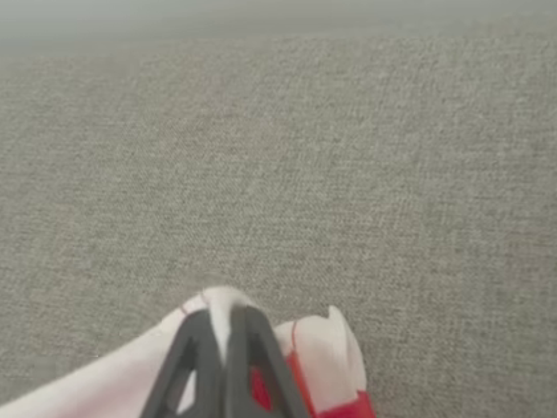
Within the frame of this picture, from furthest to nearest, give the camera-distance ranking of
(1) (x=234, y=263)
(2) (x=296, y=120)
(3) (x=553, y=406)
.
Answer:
(2) (x=296, y=120) → (1) (x=234, y=263) → (3) (x=553, y=406)

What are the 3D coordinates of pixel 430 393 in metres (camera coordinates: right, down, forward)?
(0.032, 0.039, 0.135)

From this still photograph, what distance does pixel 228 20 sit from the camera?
40.2 centimetres

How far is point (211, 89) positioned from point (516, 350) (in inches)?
5.35

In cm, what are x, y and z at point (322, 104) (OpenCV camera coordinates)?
(1.3, -3.1, 20.7)

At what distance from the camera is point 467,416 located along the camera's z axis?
13.0cm

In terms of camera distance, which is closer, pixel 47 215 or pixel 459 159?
pixel 459 159

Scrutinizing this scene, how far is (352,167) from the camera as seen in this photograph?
0.609 feet

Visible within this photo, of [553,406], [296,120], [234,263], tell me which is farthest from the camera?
[296,120]

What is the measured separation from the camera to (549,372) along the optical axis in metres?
0.13

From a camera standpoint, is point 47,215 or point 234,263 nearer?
point 234,263

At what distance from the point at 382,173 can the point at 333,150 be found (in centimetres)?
1.8

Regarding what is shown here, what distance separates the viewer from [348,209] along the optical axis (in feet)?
0.57

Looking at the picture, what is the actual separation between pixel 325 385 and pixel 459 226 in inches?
2.13

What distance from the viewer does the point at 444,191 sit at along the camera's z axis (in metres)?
0.17

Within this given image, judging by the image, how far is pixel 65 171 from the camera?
0.724ft

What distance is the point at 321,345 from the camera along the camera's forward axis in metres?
0.14

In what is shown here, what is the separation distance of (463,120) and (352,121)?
31 millimetres

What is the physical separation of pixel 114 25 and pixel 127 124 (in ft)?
0.73

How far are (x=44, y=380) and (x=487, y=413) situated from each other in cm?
11.0

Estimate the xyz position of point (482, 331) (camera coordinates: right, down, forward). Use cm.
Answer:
(4.4, 2.7, 14.2)

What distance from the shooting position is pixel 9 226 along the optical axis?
0.21 m
